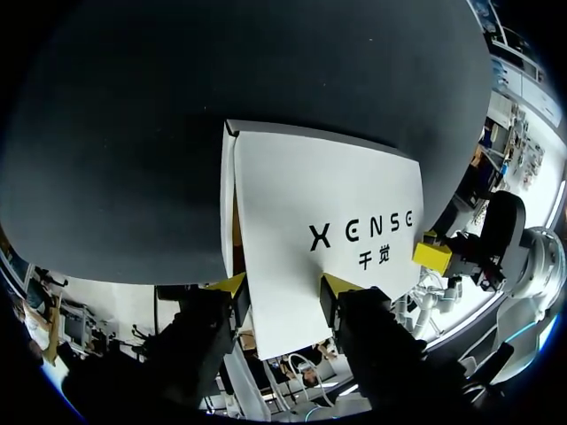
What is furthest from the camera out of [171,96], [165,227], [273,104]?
[165,227]

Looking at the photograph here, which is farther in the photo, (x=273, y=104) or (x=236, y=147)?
(x=273, y=104)

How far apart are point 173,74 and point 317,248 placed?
0.156 m

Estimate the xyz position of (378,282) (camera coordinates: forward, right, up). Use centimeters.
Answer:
(15.8, 9.2, -7.4)

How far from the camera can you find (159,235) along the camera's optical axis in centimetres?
15.7

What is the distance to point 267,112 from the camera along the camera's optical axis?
0.127 metres

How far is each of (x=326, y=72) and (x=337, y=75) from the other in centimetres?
1.1

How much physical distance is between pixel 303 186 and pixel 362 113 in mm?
104

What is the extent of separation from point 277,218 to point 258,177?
26 mm

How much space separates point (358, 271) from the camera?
0.465 ft

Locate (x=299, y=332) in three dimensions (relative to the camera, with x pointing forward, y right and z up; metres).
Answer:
(0.120, 0.011, -0.096)

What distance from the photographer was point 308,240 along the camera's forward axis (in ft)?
0.396

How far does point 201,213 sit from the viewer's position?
0.161m

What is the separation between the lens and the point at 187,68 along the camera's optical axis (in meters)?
0.085

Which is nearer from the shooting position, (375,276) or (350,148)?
(350,148)

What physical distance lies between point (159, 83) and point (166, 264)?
0.190 metres

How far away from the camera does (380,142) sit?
7.25 inches

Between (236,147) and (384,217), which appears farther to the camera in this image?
(384,217)

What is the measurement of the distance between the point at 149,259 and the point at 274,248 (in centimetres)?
16.6

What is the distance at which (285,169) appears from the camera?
0.373 ft

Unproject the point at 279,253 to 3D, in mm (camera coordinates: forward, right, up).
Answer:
(110, -3, -28)

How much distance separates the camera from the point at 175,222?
0.511 feet

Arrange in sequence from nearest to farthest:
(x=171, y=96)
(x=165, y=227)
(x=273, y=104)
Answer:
(x=171, y=96) → (x=273, y=104) → (x=165, y=227)
